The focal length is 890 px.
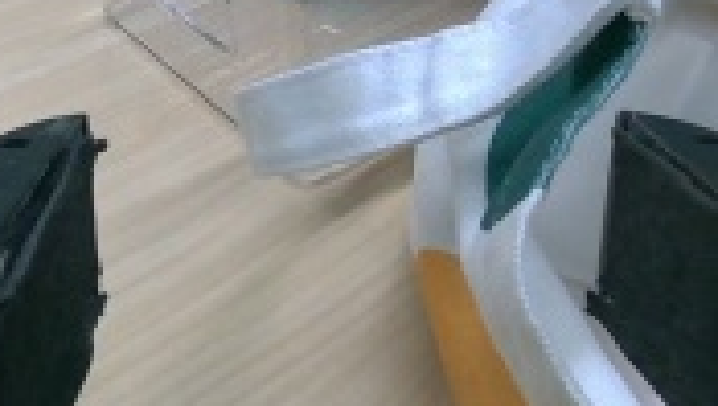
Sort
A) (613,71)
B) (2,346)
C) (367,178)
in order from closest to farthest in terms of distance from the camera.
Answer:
(2,346) < (613,71) < (367,178)

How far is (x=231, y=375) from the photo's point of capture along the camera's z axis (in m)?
0.262

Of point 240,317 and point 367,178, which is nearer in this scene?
point 240,317

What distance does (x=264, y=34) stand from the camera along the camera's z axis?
11.53 inches

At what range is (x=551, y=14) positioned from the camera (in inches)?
6.68

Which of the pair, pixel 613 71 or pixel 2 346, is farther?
pixel 613 71

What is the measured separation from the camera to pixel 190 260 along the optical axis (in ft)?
0.958

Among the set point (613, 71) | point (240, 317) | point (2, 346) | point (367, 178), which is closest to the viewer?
point (2, 346)

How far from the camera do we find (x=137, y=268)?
0.945 ft

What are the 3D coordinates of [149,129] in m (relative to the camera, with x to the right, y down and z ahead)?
(-0.081, -0.029, 0.339)

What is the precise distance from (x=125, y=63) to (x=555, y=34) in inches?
9.66

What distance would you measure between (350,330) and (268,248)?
0.042m

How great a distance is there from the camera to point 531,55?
0.558 ft

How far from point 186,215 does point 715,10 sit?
21.1 cm

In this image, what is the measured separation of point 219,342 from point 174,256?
0.038 metres

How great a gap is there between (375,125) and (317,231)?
121 mm

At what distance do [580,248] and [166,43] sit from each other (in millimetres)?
193

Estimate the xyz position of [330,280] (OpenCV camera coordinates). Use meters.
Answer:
(-0.010, 0.024, 0.288)

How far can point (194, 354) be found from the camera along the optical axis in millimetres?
266

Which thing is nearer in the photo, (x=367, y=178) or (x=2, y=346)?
(x=2, y=346)

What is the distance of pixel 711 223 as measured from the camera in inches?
3.35

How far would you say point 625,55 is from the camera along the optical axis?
15.9 cm

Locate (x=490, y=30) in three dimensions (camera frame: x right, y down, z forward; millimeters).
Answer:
(26, -35, 178)
